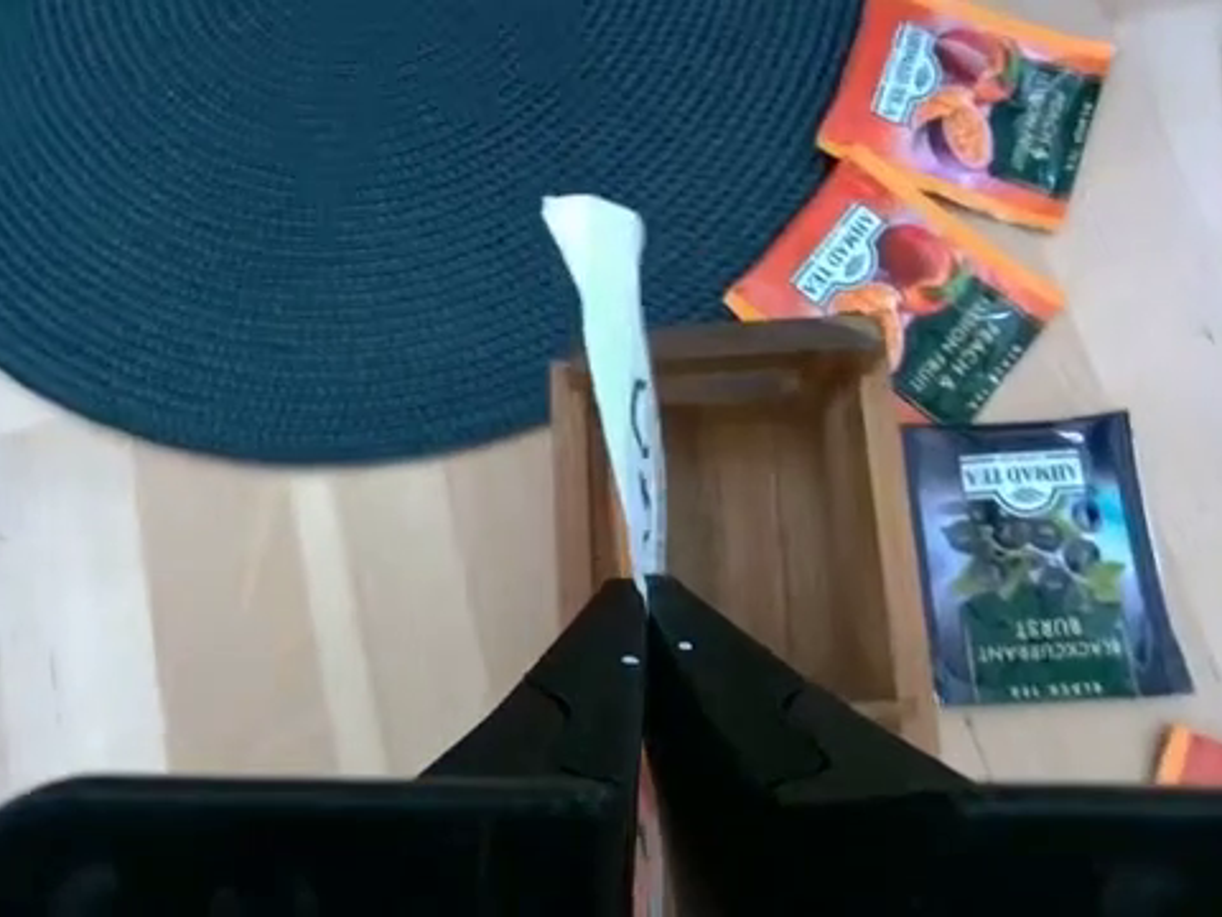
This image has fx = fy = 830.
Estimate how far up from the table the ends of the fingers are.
0.123m
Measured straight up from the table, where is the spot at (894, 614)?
0.048m
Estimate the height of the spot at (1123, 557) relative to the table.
0.000m
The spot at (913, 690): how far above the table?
0.049m
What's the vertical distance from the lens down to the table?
0.234m
